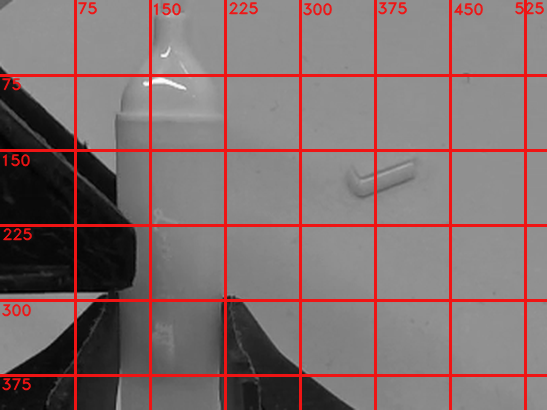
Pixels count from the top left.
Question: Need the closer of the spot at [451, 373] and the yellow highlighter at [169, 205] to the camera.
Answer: The yellow highlighter at [169, 205] is in front.

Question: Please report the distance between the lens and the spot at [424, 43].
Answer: I'd estimate 19.9 in.

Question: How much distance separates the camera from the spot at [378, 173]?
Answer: About 16.3 in.

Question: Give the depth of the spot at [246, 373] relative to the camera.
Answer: Maybe 3.7 in.

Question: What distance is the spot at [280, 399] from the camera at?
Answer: 3.4 in from the camera.

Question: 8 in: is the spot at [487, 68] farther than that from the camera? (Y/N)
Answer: Y

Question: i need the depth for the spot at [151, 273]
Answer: About 5.2 in.

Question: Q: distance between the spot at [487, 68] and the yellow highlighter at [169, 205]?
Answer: I get 15.7 in.

